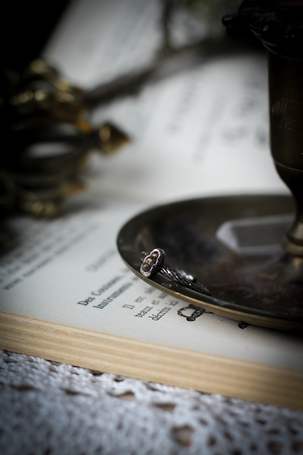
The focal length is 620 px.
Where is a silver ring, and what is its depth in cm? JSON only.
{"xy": [172, 275], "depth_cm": 16.3}
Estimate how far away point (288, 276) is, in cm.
18.3
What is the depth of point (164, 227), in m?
0.20
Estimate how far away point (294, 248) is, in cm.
18.8
